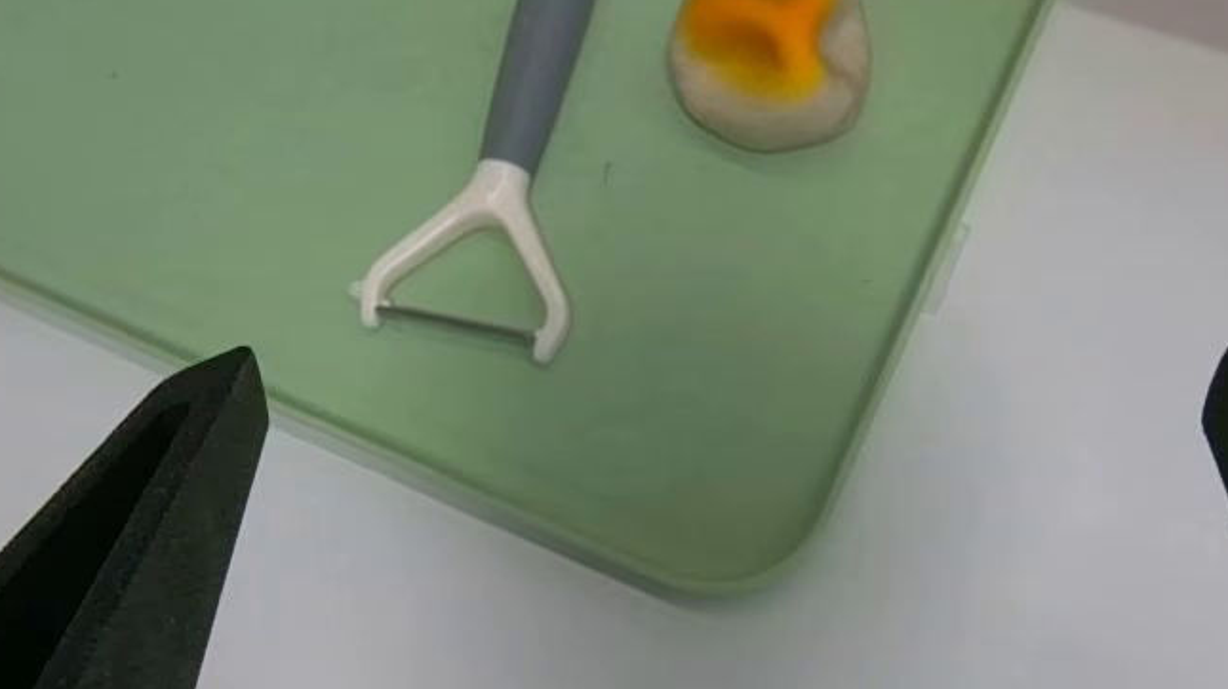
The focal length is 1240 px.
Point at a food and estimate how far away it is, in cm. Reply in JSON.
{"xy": [772, 25], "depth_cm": 34.9}
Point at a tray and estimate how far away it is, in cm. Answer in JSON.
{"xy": [153, 115], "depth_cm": 42.7}
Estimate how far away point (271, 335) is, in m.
0.393
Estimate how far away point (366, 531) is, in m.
0.370
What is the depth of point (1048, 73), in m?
0.383
